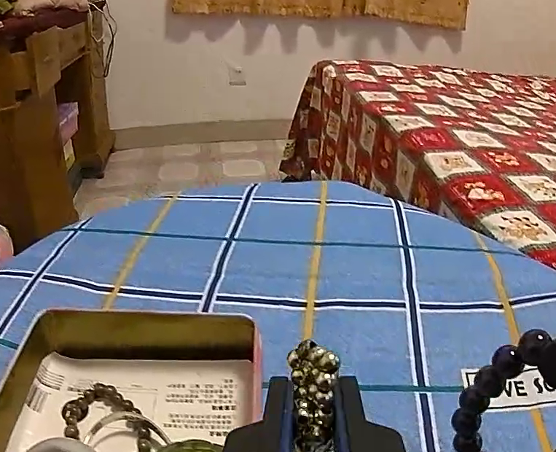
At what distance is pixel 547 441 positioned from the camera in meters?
0.222

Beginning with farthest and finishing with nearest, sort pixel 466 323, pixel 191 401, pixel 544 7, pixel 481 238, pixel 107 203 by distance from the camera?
pixel 544 7
pixel 107 203
pixel 481 238
pixel 466 323
pixel 191 401

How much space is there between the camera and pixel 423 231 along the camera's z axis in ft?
1.380

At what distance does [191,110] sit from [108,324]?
2116 mm

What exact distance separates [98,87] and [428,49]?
66.27 inches

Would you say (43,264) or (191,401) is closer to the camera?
(191,401)

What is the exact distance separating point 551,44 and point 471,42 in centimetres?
55.9

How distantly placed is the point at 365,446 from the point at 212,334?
0.198 m

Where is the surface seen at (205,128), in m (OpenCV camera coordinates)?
(-0.379, -0.512, 2.296)

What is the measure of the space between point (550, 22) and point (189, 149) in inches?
86.48

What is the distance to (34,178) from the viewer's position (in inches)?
44.97

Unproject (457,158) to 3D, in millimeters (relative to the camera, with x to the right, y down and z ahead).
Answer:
(276, -109, 651)

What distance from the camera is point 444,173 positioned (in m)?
0.625

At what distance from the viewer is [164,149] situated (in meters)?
2.263

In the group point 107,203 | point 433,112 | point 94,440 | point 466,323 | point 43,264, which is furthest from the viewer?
point 107,203

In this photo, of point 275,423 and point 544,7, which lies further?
point 544,7

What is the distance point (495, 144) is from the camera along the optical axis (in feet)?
2.324

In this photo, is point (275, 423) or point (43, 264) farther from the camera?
point (43, 264)

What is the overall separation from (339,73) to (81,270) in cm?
100.8

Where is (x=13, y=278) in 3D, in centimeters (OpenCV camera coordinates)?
(-23.7, 4.0, 34.9)

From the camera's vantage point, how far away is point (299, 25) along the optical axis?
209.5 cm

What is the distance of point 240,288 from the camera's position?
35.4cm

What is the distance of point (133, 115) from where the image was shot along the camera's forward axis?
220.6 centimetres
